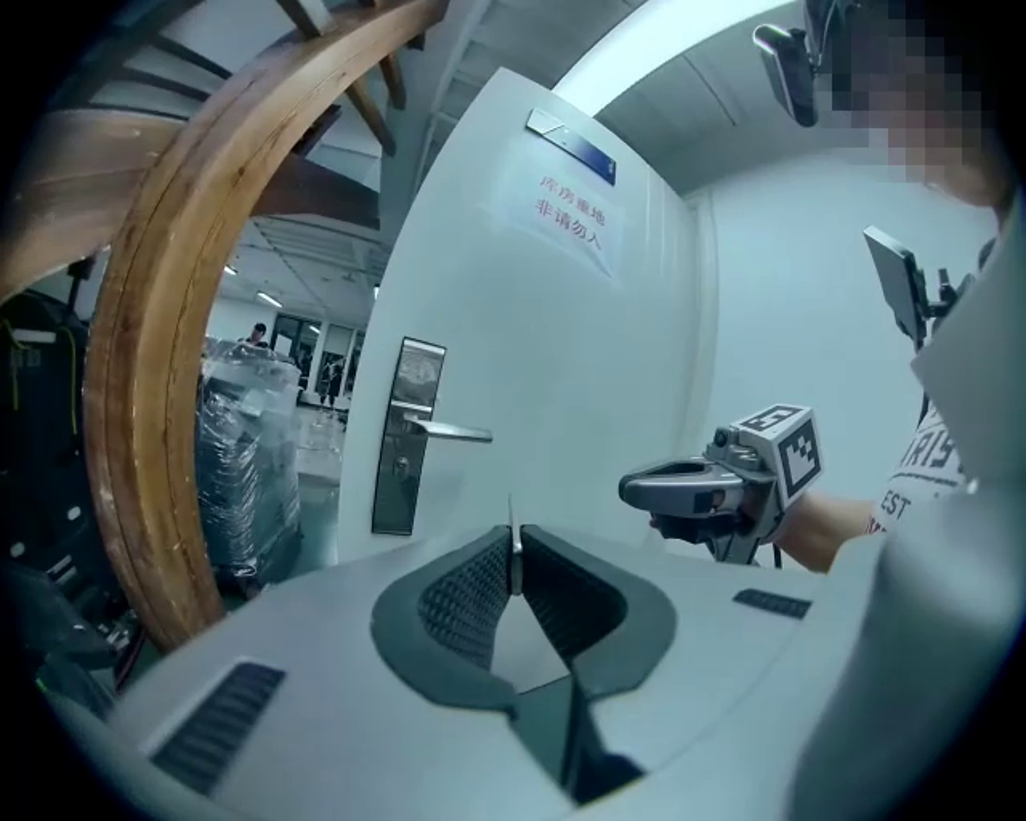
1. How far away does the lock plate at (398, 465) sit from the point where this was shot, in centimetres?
37.4 centimetres
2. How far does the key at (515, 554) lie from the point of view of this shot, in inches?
3.8 inches
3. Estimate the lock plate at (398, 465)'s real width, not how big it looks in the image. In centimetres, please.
7.3 centimetres
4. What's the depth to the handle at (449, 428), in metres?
0.344 metres
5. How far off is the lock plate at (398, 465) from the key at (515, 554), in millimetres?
339 millimetres
